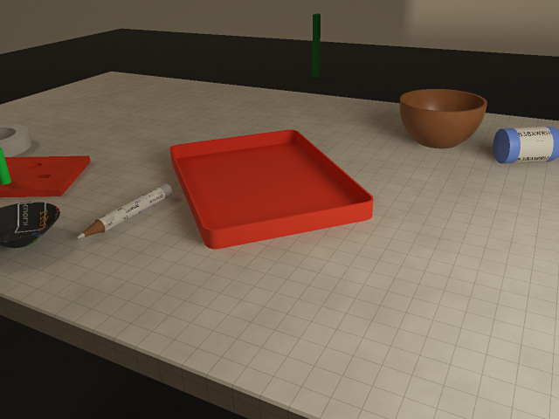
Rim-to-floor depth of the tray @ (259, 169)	2.1 cm
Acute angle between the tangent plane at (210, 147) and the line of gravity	0°
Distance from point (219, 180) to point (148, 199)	11.0 cm
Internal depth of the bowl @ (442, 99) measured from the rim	5.9 cm
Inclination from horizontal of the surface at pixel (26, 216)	41°
